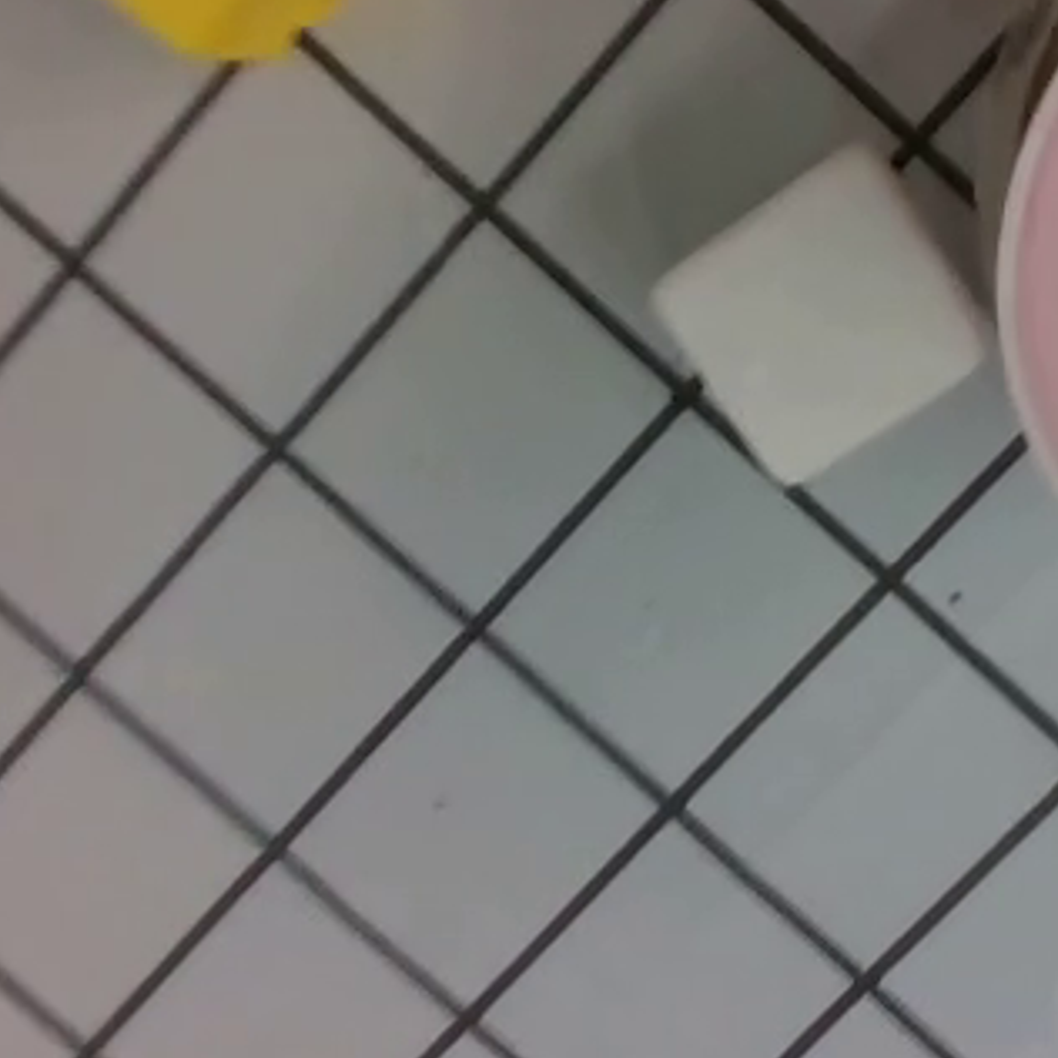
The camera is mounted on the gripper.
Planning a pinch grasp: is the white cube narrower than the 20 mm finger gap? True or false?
false
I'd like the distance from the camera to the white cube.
~263 mm
